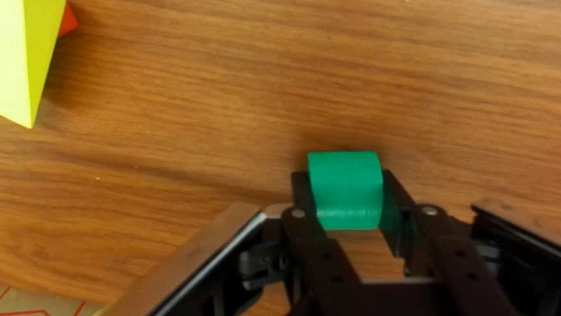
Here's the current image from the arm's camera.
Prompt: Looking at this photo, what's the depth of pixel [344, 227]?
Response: 152 millimeters

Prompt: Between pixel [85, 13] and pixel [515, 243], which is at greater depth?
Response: pixel [85, 13]

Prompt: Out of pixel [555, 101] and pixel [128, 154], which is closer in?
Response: pixel [555, 101]

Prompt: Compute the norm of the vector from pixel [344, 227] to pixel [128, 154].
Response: 112 millimeters

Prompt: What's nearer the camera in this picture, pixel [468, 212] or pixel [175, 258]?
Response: pixel [175, 258]

